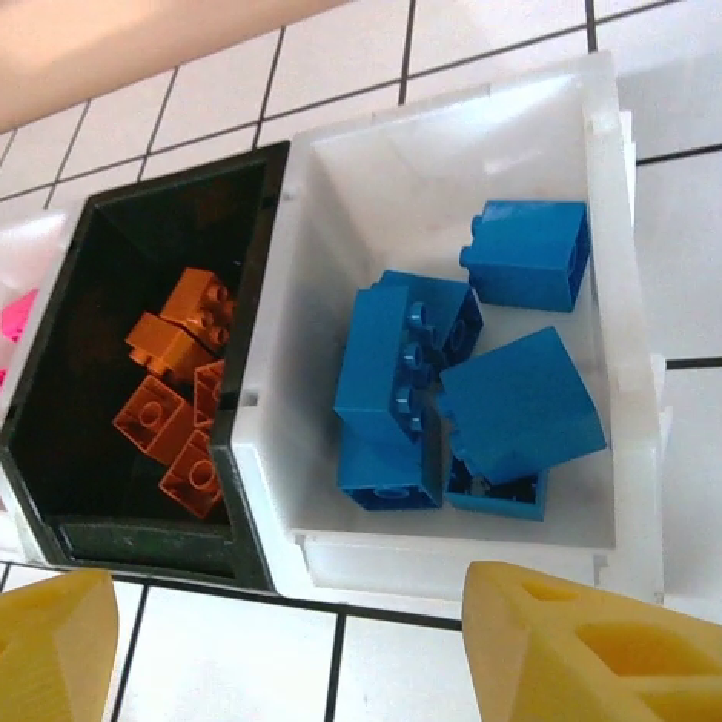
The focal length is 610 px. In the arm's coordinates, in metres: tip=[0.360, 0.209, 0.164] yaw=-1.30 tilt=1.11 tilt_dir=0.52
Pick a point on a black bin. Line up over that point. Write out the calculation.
Black bin: at (89, 461)
Spot straight below the gripper: (488, 691)
Error right in the picture ≈ -0.159 m
Error up in the picture ≈ 0.105 m
Picture right, in the arm's axes = (cos(yaw), sin(yaw)) = (cos(-1.30), sin(-1.30)) = (0.267, -0.964)
Picture up, in the arm's axes = (-sin(yaw), cos(yaw)) = (0.964, 0.267)
Move = error right × picture right + error up × picture up = -0.159 × (0.267, -0.964) + 0.105 × (0.964, 0.267) = (0.059, 0.181) m
New position = tip + move = (0.360, 0.209) + (0.059, 0.181) = (0.419, 0.390) m
Distance to move = √(0.059² + 0.181²) = 0.190 m
Lined up before moving (within 0.02 m)? 0.190 ≥ 0.02, so no
